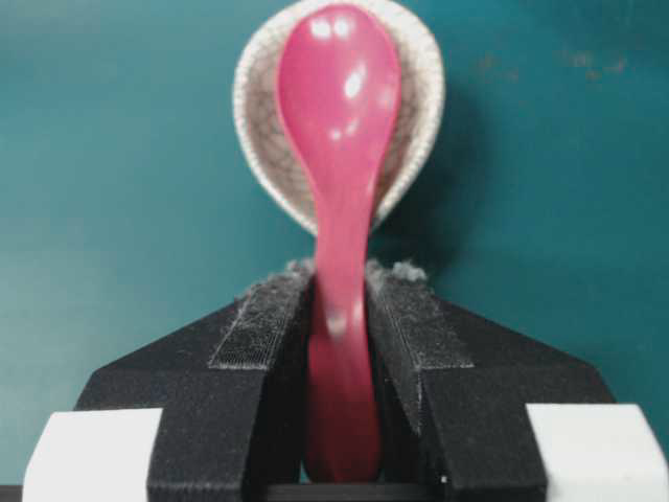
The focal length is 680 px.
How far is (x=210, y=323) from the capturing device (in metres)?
0.113

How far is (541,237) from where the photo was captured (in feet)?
0.644

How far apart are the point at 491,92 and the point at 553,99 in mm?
20

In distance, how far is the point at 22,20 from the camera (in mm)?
266

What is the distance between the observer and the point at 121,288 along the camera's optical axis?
20.1 cm

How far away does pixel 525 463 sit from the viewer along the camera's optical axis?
8.0 cm

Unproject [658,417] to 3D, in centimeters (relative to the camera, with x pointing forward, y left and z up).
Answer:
(7.7, -3.7, -1.8)

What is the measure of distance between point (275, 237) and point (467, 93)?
0.269 feet

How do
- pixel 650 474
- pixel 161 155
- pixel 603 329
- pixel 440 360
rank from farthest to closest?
1. pixel 161 155
2. pixel 603 329
3. pixel 440 360
4. pixel 650 474

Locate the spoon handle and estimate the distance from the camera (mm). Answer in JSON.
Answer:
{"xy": [339, 345], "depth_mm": 146}

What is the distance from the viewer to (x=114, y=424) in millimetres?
77

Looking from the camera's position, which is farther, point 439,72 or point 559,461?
point 439,72

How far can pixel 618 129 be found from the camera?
0.213m

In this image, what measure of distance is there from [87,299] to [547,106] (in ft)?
0.512

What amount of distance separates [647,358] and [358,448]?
87mm

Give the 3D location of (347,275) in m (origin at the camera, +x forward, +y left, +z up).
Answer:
(0.156, -0.004, -0.003)

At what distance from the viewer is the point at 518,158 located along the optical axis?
0.211 m

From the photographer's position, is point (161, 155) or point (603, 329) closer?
point (603, 329)
